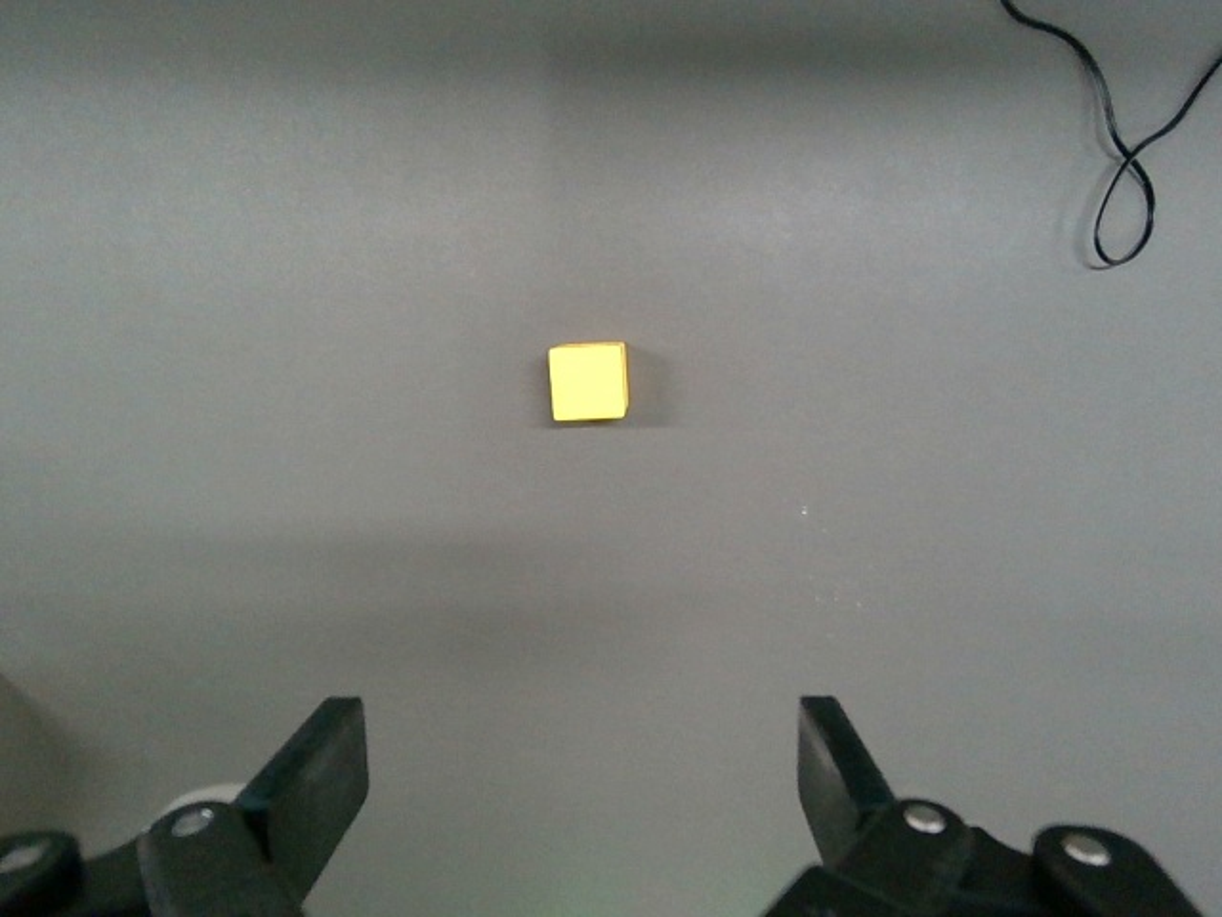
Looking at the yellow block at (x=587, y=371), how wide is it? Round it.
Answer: Around 0.05 m
